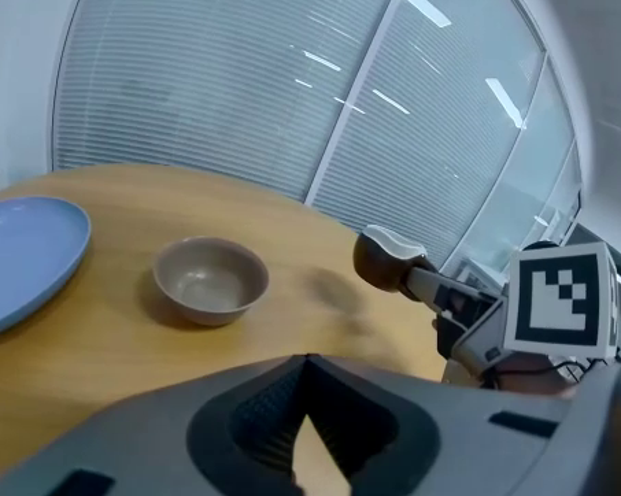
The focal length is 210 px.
**What distance separates the bowl at (211, 280) from the lifted cup at (384, 255), in mm? Roughly is fine. Answer in JSON.**
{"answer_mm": 208}

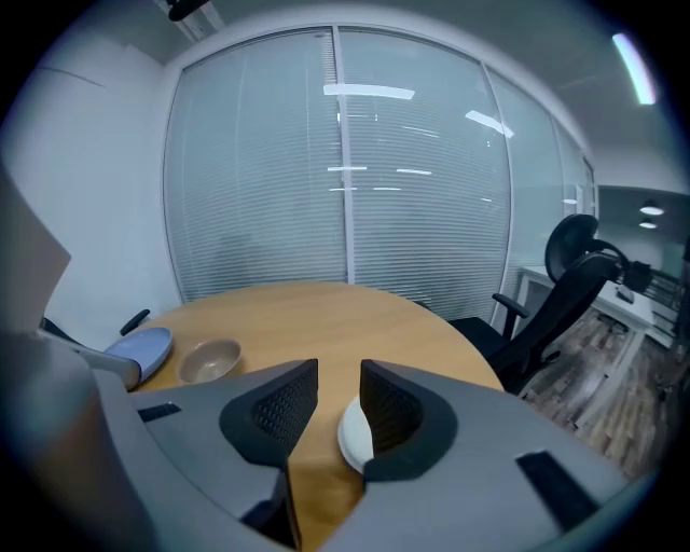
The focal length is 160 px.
**What distance separates the surface at (252, 297) from the surface at (390, 174), in mm? Roughly is fine. Answer in JSON.**
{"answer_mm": 789}

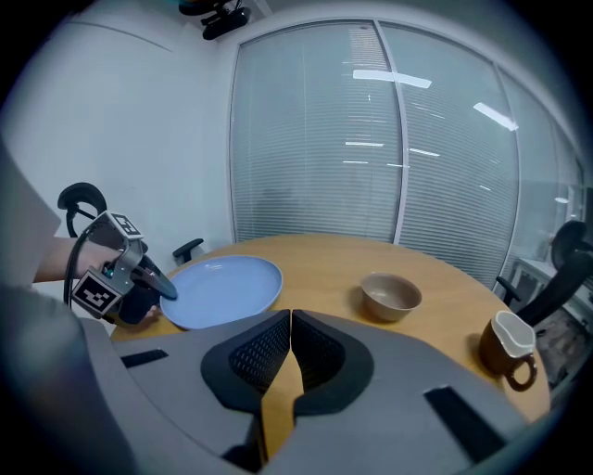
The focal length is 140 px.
**What distance separates the blinds at (315, 140) from the surface at (241, 158), in mm? Roughly is fine. Answer in JSON.**
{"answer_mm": 506}

